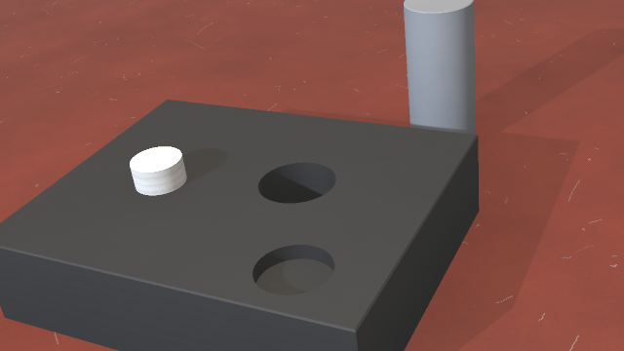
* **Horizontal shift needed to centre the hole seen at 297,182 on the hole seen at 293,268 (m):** 0.048
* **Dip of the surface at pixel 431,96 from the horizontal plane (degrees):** 90
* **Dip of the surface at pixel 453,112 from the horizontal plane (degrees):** 90
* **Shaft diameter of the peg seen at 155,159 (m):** 0.018
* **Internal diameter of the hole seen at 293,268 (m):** 0.023
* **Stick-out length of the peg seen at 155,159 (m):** 0.009
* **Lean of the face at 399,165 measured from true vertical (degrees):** 90
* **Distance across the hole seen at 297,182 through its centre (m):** 0.026
